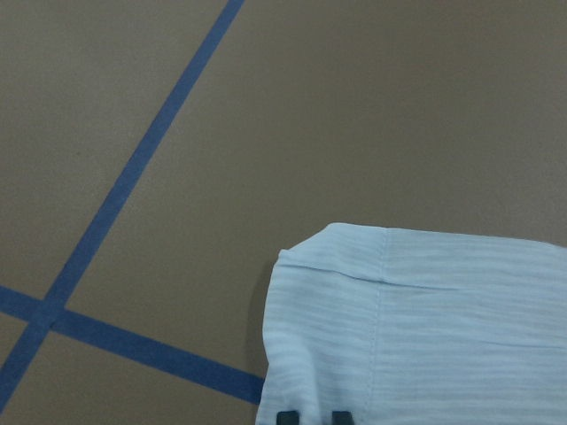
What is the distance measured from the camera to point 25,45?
259 mm

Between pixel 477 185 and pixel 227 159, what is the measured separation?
0.434 ft

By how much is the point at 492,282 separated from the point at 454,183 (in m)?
0.06

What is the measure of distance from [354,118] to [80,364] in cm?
18.4

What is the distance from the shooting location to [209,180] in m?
0.21

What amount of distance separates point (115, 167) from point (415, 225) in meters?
0.16

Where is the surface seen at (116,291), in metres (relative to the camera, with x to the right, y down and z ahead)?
(-0.075, 0.034, 0.185)

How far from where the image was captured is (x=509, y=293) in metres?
0.19

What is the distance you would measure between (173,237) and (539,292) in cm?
17.1

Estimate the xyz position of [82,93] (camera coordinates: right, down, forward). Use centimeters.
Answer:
(-11.8, -7.1, 24.1)

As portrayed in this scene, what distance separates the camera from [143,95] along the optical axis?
0.790 feet

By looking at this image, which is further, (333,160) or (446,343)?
(333,160)

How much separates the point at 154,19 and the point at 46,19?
71 millimetres

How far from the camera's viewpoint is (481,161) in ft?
0.73

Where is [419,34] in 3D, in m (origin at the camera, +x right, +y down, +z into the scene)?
(0.090, -0.120, 0.273)

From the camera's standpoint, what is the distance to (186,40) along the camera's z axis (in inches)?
10.40

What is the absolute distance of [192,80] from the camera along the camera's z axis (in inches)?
9.75

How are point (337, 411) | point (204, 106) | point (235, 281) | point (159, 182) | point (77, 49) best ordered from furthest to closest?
point (77, 49)
point (204, 106)
point (159, 182)
point (235, 281)
point (337, 411)

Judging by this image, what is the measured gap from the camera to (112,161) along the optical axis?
0.716 ft

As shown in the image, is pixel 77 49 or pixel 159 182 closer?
pixel 159 182

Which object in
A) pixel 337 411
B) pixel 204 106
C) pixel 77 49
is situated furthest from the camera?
pixel 77 49

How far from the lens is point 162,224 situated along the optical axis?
0.659ft
